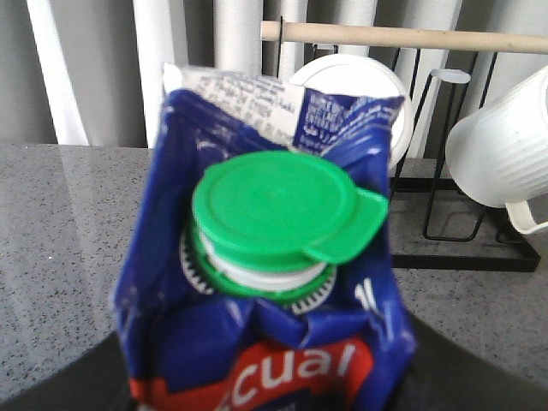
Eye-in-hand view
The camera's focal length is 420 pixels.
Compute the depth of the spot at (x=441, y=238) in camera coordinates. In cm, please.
36.7
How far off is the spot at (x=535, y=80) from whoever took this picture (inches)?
10.5
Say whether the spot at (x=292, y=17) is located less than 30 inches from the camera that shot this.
yes
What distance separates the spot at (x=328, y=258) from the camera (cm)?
6.4
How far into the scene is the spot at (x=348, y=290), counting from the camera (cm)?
7.5
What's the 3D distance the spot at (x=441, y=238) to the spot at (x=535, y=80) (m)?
0.151
